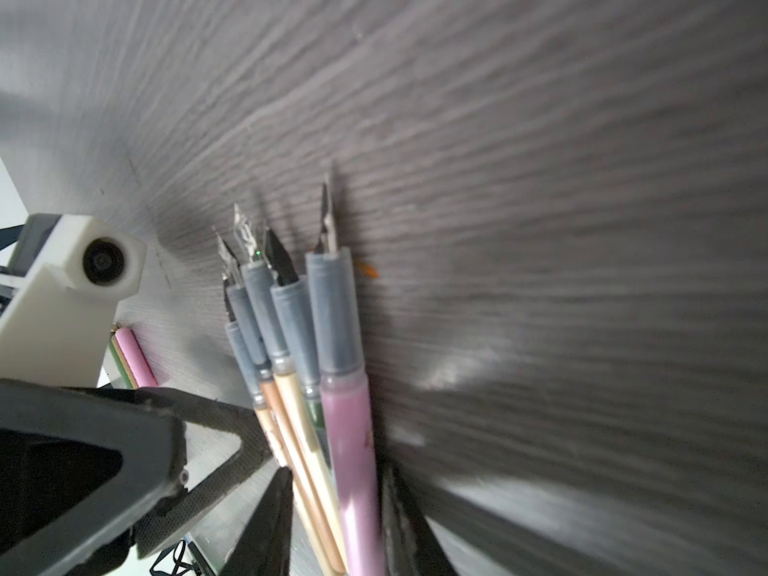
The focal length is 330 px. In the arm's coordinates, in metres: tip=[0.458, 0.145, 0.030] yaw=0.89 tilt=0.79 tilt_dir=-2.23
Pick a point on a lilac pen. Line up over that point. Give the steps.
Lilac pen: at (345, 388)
Spot straight below the gripper: (337, 482)
Offset right in the image: about 0.002 m
Offset up in the image: about 0.035 m
Image right, in the arm's axes = (cos(yaw), sin(yaw)) = (cos(0.89), sin(0.89)) = (0.629, 0.777)
Image up, in the arm's axes = (-sin(yaw), cos(yaw)) = (-0.777, 0.629)
Move = offset right * image right + offset up * image up = 0.002 * (0.629, 0.777) + 0.035 * (-0.777, 0.629) = (-0.026, 0.024) m
Target = tip + move = (0.458, 0.145) + (-0.026, 0.024) = (0.432, 0.169) m
Length of the move = sqrt((-0.026)^2 + 0.024^2) = 0.035 m
Already lined up (within 0.02 m)? 0.035 >= 0.02, so no
